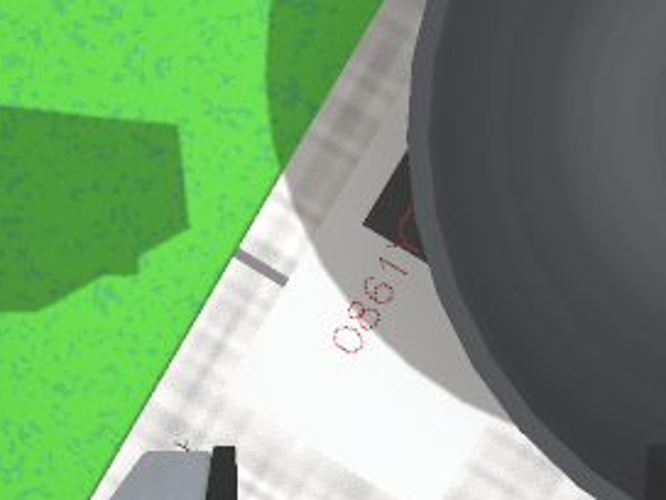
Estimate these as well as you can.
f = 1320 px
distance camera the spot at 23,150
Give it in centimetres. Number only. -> 23.8
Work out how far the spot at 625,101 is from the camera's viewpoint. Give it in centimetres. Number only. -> 22.1
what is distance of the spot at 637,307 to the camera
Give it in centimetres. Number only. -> 22.0
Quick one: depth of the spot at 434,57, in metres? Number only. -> 0.182
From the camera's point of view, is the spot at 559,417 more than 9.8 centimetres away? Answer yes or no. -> yes
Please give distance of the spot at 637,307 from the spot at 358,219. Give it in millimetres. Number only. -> 50
